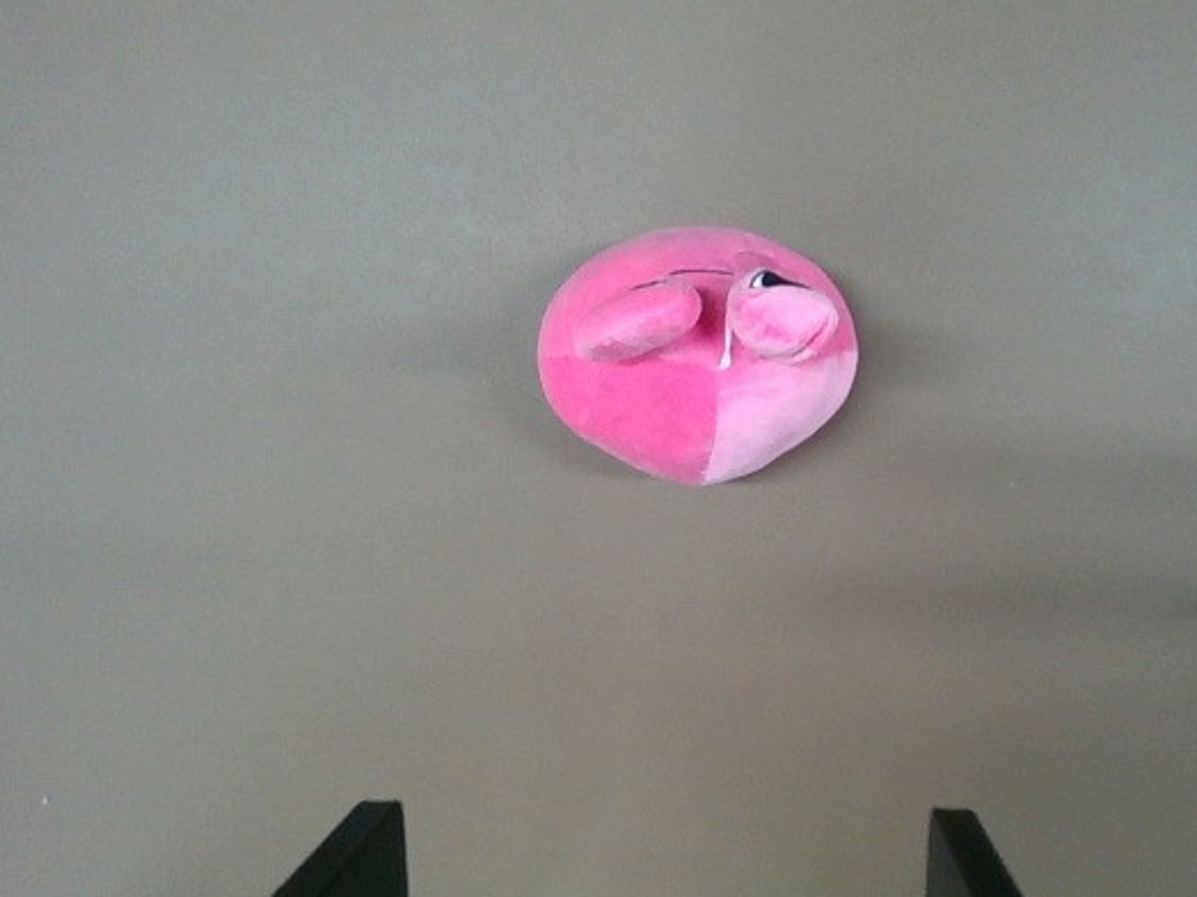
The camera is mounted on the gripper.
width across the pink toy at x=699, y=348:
17.2 centimetres
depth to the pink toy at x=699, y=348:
44.9 centimetres
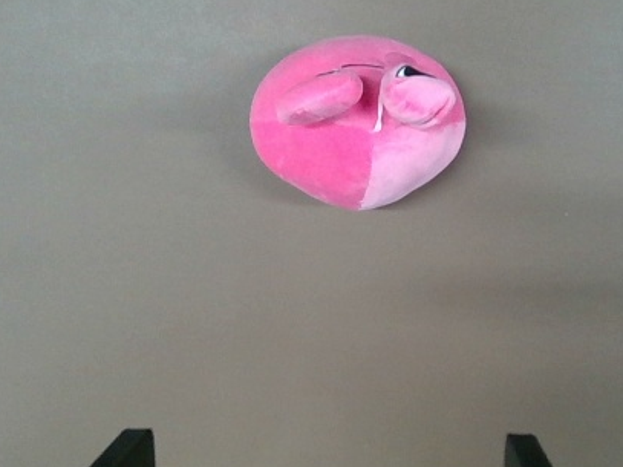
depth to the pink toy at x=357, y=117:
44.5 centimetres
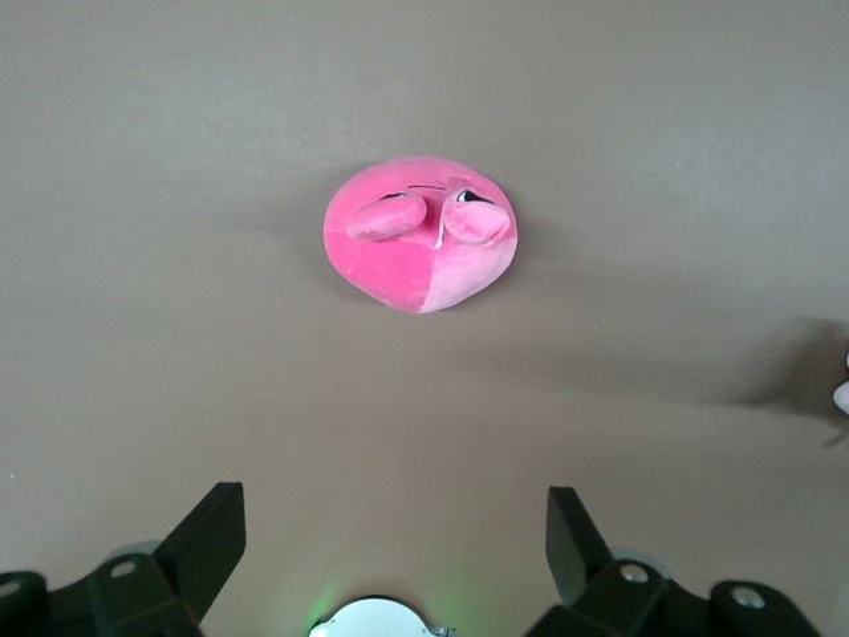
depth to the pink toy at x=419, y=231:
42.2 centimetres
